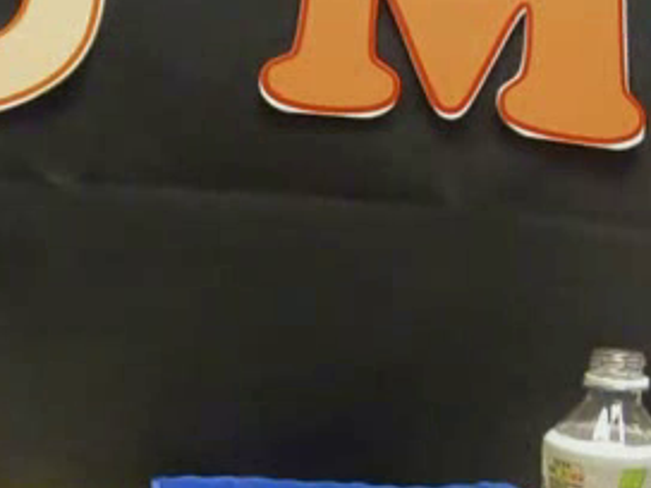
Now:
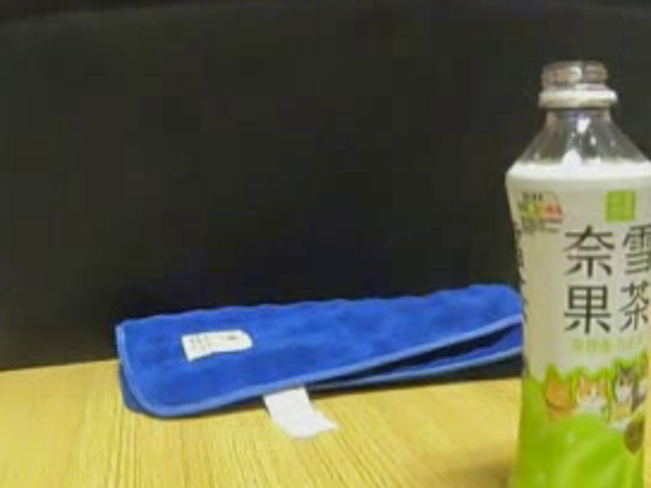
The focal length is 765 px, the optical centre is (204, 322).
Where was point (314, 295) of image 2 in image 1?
[337, 476]
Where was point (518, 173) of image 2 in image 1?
[553, 440]
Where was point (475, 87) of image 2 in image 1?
[515, 302]
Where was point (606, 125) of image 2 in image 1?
[635, 408]
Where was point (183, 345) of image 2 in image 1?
out of view
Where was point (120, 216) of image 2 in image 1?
[173, 377]
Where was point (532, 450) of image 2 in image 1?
out of view
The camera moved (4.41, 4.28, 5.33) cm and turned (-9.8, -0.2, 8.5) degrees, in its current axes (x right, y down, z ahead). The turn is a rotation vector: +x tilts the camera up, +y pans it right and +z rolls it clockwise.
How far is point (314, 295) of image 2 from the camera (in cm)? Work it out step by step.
In image 1: (337, 476)
Lens distortion: too large to triangulate
Depth: about 65.4 cm
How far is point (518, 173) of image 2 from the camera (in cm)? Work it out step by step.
In image 1: (553, 440)
Lens distortion: too large to triangulate
Depth: about 26.0 cm
